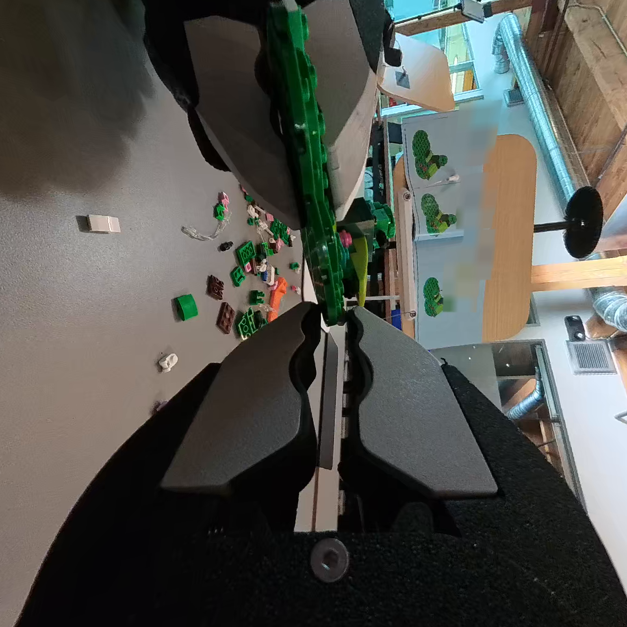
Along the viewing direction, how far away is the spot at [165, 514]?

The depth is 2.3in.

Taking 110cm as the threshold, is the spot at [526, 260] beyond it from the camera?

no

